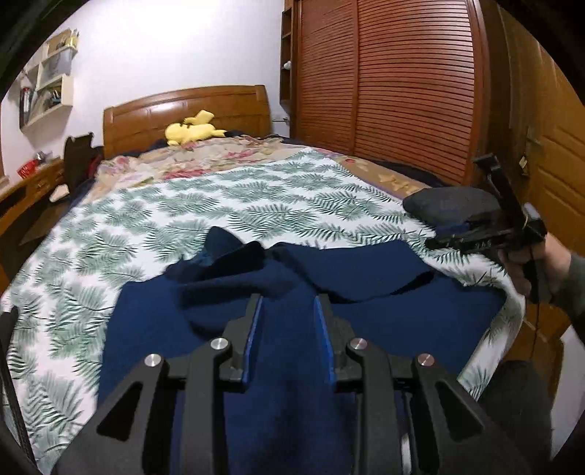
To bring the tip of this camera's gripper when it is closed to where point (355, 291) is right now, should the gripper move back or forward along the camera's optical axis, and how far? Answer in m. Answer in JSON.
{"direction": "forward", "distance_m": 0.126}

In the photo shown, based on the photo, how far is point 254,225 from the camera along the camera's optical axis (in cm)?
49.0

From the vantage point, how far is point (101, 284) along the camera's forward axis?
29.8 centimetres

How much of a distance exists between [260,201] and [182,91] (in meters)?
1.59

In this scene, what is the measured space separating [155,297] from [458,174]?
0.97 metres

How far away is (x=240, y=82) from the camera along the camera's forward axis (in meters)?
1.59

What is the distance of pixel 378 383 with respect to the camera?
0.06m

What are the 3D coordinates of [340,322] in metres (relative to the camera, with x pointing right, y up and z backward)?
(0.022, -0.035, -0.093)

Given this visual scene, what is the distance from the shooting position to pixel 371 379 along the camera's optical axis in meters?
0.06

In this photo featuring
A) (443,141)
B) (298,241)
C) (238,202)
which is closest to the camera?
(298,241)

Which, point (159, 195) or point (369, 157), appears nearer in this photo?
point (159, 195)

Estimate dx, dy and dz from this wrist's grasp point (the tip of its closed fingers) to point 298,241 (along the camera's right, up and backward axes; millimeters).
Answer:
(14, 38, -303)

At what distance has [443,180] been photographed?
0.72 meters

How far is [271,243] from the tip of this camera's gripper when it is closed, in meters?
0.30

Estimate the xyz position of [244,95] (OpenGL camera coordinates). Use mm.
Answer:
(-405, 1292, -1622)

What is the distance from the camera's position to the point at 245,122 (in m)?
1.70

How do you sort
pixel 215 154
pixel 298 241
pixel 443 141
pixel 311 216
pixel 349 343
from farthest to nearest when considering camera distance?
1. pixel 215 154
2. pixel 443 141
3. pixel 311 216
4. pixel 298 241
5. pixel 349 343

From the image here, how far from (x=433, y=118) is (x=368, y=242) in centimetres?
68.6

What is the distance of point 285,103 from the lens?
1.81m

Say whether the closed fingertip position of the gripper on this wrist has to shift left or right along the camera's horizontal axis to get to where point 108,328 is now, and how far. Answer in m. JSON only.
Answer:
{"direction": "left", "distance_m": 0.249}

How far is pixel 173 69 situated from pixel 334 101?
1.38 m

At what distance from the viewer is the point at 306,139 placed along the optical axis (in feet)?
5.08

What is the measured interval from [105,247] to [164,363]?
50.7 centimetres

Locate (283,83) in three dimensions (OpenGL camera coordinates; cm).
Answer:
(-6.8, 150.4, -172.0)

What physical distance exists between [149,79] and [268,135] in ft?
4.05

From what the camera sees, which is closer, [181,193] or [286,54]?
[181,193]
